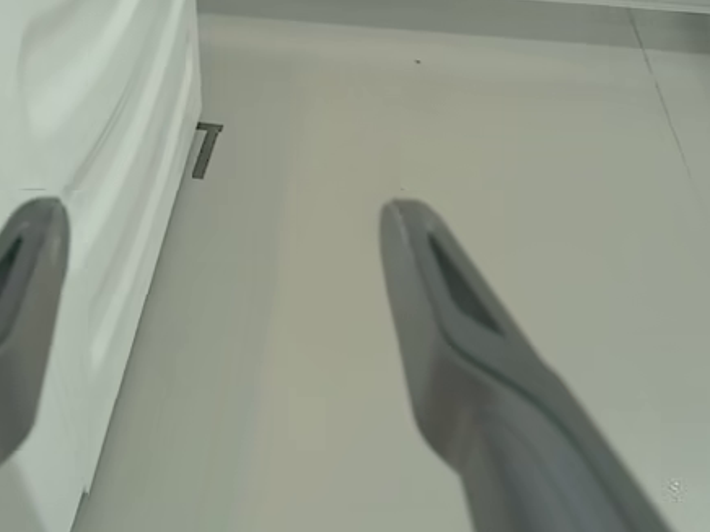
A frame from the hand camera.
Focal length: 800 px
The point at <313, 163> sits 77.6 cm from the camera.
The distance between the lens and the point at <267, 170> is 76.6 cm.
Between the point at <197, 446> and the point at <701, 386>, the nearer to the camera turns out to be the point at <197, 446>.
